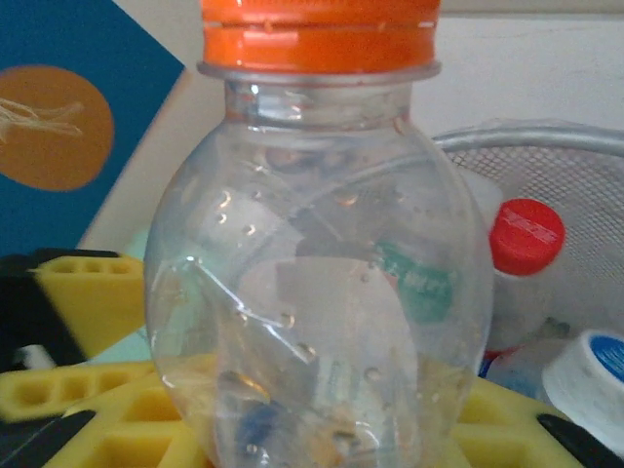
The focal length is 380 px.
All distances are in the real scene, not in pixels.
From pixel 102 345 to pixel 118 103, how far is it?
0.457 meters

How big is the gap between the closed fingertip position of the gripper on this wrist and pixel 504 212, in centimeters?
11.2

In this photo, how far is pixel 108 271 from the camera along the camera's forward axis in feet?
0.620

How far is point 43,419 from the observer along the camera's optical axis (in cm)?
11.7

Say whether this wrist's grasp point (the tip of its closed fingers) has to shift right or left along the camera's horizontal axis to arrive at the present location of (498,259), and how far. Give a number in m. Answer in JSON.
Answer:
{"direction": "right", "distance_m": 0.077}

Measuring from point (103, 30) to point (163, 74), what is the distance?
9.6 centimetres

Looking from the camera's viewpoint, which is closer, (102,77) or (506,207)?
(506,207)

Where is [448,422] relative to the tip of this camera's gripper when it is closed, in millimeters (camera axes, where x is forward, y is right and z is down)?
(-33, 21, -3)

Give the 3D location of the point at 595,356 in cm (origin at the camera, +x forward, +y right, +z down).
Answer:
(11.6, 8.7, 3.7)

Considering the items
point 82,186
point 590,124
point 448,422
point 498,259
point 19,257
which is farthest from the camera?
point 82,186

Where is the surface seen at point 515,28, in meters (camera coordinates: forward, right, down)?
(0.476, 0.257, -0.258)

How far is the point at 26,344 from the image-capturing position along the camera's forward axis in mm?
183

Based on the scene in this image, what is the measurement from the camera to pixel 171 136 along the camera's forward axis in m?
0.622

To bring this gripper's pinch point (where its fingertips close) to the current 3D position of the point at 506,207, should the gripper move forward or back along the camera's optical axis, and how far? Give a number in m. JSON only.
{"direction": "forward", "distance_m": 0.066}

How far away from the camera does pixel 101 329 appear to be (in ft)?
0.635

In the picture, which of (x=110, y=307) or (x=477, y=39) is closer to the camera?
(x=110, y=307)

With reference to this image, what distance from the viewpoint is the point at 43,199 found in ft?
1.695

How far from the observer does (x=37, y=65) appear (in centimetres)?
46.4

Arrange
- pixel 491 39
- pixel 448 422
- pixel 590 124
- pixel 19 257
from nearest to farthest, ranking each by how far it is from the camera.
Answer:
pixel 448 422
pixel 19 257
pixel 590 124
pixel 491 39

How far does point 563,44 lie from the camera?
1.440 feet

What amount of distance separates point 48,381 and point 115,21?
21.07 inches

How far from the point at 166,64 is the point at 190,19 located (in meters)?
0.079

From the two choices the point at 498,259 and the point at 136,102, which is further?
the point at 136,102

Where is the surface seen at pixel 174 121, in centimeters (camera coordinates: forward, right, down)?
(61.8, -22.0, -18.2)

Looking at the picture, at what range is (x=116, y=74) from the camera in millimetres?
531

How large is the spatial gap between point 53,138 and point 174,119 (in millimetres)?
177

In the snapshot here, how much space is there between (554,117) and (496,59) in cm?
11.4
